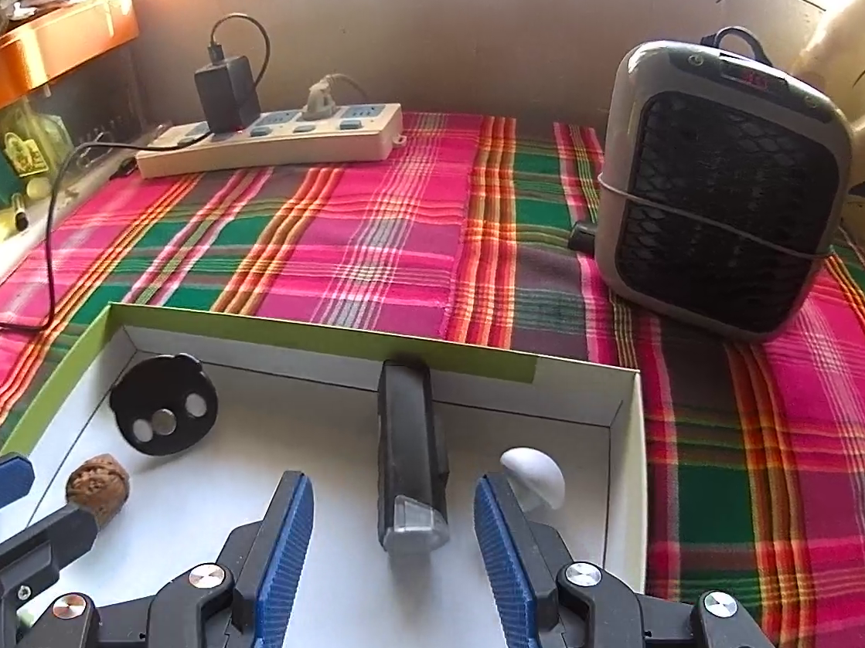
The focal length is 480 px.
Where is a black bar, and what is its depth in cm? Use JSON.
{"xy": [410, 449], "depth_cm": 15.2}
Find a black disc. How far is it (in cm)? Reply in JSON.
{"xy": [161, 402], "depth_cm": 18.1}
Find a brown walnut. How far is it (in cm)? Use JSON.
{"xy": [100, 481], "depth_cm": 15.8}
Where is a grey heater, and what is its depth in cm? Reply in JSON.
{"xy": [724, 196], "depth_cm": 15.4}
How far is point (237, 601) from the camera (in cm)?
7.3
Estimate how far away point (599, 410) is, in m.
0.171
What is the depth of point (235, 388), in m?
0.211
